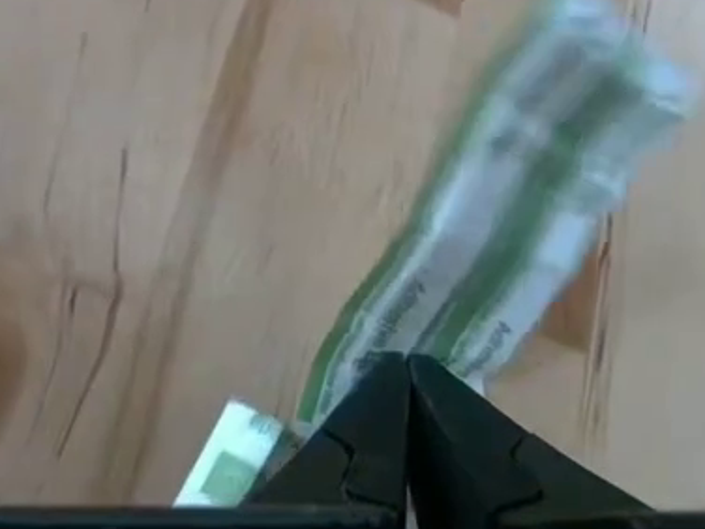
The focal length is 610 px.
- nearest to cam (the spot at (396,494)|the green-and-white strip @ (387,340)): The spot at (396,494)
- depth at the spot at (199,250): 93 millimeters
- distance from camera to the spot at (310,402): 94 millimeters
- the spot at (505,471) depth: 64 millimeters
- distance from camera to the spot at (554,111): 117 millimeters
